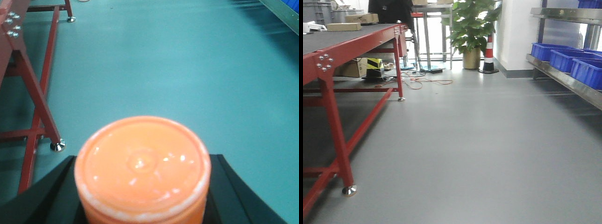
<question>Can you tell me whether pixel [63, 181] or pixel [248, 101] is closer to the camera?
1. pixel [63, 181]
2. pixel [248, 101]</question>
<answer>1</answer>
<question>Is it more than 0.05 m from the camera to the orange container seen at [141, 172]?
1. Yes
2. No</question>
<answer>1</answer>
<question>How long would a straight line from pixel [63, 181] to the orange container seen at [141, 172] be in m?</question>
<answer>0.04 m.</answer>
<question>Quick one: depth of pixel [232, 38]?
1. 2.04 m
2. 0.97 m
3. 4.27 m
4. 0.47 m</question>
<answer>1</answer>
<question>Verify: pixel [58, 85] has smaller depth from the camera than pixel [292, 158].
1. Yes
2. No</question>
<answer>2</answer>
<question>How much distance separates the camera from pixel [208, 91]?
1. 0.82 m
2. 1.16 m
3. 1.65 m</question>
<answer>3</answer>
<question>What is the distance between the camera and pixel [258, 28]?
1. 4.74 m
2. 2.16 m</question>
<answer>2</answer>
